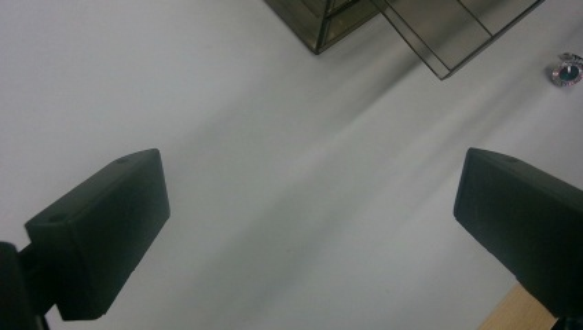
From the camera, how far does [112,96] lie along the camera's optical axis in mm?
199

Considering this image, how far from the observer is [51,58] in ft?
0.668

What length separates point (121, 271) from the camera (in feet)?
0.224

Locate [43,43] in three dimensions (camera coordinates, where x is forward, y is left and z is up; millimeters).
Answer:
(206, 173, 85)

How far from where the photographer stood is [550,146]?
21.4cm

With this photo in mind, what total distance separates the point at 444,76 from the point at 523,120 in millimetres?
66

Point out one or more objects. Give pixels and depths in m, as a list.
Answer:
- box [323, 24]: 0.189 m

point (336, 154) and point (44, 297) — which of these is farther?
point (336, 154)

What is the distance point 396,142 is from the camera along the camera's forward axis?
0.205m

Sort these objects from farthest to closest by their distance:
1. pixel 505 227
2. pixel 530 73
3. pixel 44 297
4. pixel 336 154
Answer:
pixel 530 73
pixel 336 154
pixel 505 227
pixel 44 297

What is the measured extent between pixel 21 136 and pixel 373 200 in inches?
8.94

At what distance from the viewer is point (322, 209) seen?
0.619ft

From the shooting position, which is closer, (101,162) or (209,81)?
(101,162)

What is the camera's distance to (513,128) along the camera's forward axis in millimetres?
215

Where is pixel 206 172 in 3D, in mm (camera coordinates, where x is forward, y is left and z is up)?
(190, 54, -5)

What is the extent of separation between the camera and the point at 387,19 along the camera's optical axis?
232 mm

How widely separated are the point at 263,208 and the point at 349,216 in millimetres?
55

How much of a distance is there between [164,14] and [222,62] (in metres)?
0.060
